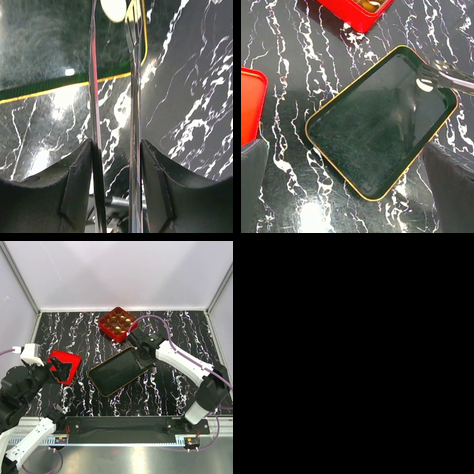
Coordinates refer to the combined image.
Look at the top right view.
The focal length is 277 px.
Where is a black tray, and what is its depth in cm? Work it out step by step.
Location: (376, 124)
Edge pixels: (349, 86), (418, 155)
Apparent size = √((418 − 349)² + (155 − 86)²) = 98 px
Physical size ≈ 18.4 cm
Depth = focal length × physical size ÷ apparent size = 277 × 18.4 ÷ 98 = 52.0 cm
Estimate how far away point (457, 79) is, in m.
0.484
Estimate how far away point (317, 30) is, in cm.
57.0
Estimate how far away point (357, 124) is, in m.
0.512
